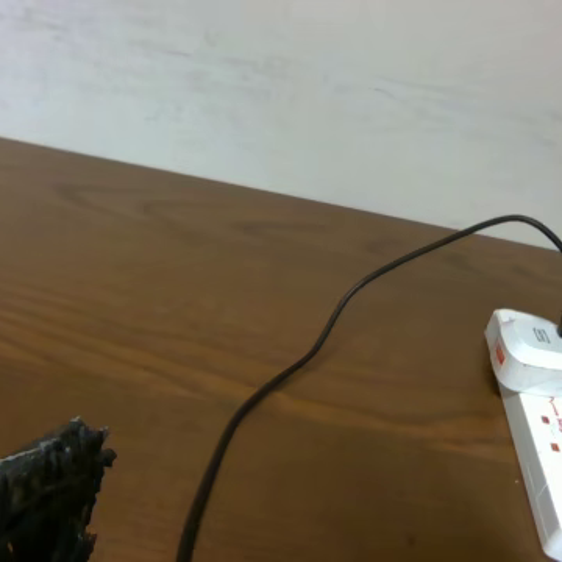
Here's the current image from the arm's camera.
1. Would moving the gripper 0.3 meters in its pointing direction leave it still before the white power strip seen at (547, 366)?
no
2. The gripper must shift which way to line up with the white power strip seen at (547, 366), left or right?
right
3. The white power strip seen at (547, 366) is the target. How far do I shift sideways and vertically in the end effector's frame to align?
right by 0.133 meters, down by 0.116 meters
